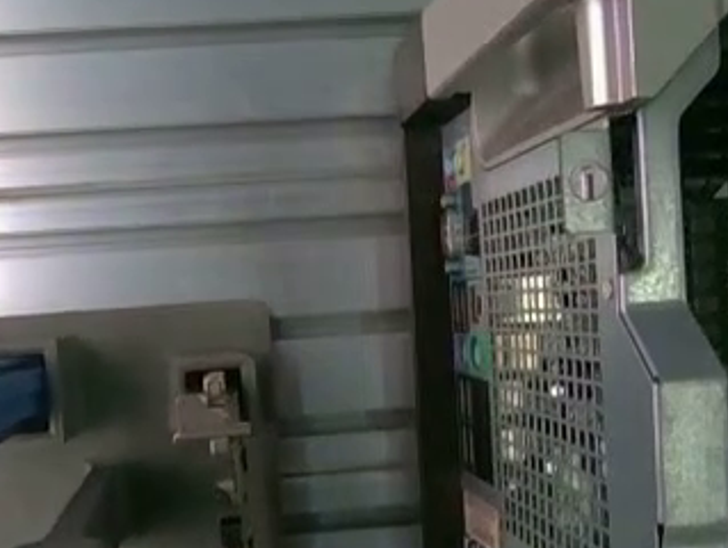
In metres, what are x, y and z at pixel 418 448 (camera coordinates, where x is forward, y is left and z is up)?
(0.355, -0.021, -0.069)

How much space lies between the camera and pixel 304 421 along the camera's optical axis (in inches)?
14.26

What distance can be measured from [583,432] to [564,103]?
8.5 cm

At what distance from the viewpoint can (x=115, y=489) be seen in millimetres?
324

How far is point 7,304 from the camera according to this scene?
342mm

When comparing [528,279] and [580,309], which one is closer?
[580,309]

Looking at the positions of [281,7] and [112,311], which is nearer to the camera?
[112,311]

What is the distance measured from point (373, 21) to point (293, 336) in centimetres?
13.0

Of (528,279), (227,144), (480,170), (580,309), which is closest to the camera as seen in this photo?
(580,309)

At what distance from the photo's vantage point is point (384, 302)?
36.9cm

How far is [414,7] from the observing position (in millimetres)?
374

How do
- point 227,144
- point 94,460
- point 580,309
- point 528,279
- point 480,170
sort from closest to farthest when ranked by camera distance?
point 580,309 → point 528,279 → point 480,170 → point 94,460 → point 227,144

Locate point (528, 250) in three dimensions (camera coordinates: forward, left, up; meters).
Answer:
(0.278, -0.048, 0.007)

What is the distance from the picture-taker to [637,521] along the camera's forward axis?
0.217m

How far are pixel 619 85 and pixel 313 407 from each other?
0.191 meters

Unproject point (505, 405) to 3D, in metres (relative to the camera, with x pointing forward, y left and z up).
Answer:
(0.305, -0.046, -0.044)

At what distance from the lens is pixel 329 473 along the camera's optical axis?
1.191ft

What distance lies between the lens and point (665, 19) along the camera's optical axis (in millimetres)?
214

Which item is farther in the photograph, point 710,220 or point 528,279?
point 710,220

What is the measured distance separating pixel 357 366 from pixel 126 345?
0.305 feet

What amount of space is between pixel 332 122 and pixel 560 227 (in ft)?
0.459

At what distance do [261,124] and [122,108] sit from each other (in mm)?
56

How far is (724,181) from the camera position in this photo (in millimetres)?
376
